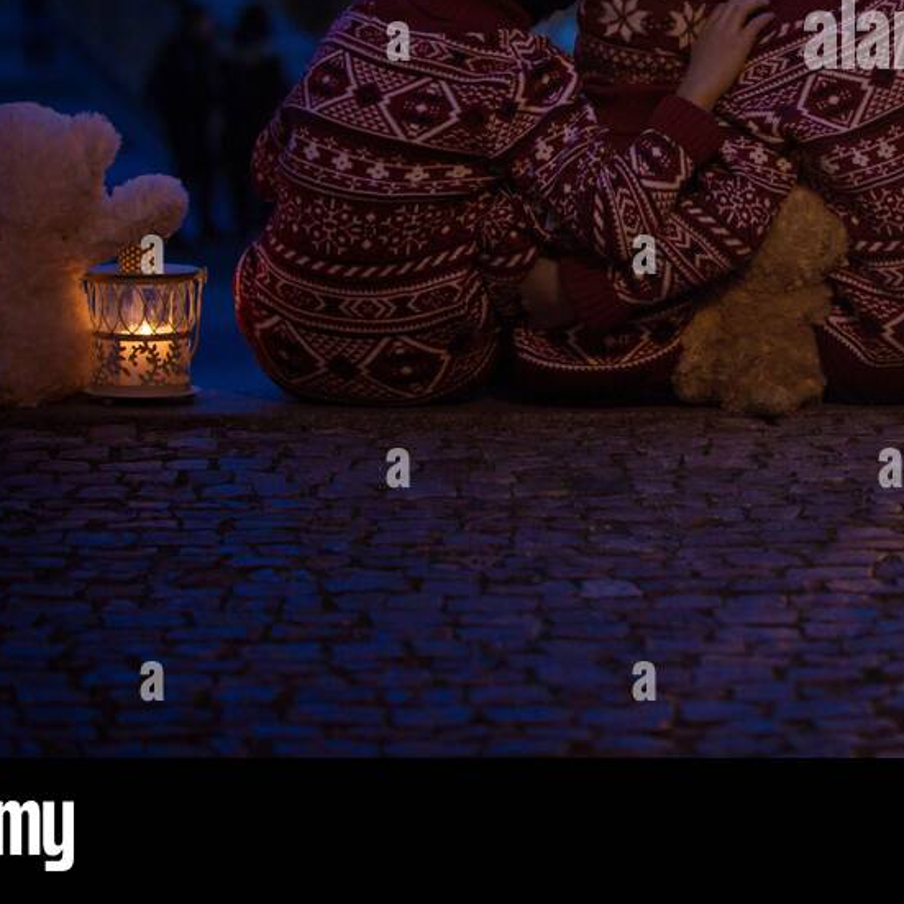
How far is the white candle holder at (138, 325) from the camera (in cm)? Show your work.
Edges: (145, 273), (145, 400)
Real size ~ 27.2 cm
Size in pixels = 400 - 273 = 127 px
Focal length ~ 3360 px
Distance = focal length * real size / size in pixels = 3360 * 27.2 / 127 = 719.6 cm
